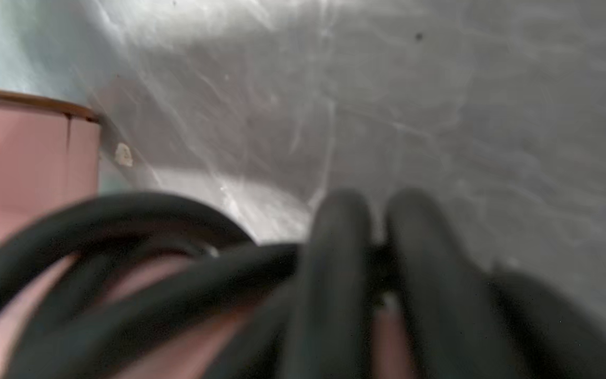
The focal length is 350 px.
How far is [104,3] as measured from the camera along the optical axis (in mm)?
113

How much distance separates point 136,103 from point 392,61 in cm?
8.7

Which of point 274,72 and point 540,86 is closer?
point 540,86

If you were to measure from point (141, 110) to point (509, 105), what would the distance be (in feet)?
0.348

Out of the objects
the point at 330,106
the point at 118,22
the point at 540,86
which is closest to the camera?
the point at 540,86

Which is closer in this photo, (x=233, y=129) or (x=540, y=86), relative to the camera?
(x=540, y=86)

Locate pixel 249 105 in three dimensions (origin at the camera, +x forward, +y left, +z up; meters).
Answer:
(0.093, 0.013, 0.020)

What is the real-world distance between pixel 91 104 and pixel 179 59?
0.054m

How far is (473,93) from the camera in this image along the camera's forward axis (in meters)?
0.064

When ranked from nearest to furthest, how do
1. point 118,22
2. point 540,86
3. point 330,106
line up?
1. point 540,86
2. point 330,106
3. point 118,22

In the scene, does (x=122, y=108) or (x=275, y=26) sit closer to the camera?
(x=275, y=26)

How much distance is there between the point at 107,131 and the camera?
134mm

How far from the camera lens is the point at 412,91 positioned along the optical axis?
0.229 ft

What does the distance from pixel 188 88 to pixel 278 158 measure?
0.035m

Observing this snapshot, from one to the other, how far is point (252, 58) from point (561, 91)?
0.065 meters

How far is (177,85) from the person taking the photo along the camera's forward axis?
10.5 centimetres

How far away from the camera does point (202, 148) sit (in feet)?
0.352

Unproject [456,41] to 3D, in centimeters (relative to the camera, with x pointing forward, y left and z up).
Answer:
(6.4, -2.8, 2.5)

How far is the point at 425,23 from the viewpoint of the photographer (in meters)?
0.065

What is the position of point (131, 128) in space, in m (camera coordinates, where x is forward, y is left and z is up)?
(0.124, 0.058, 0.019)

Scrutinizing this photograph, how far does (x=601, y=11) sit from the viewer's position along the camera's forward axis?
0.170 ft

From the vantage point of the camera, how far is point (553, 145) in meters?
0.060
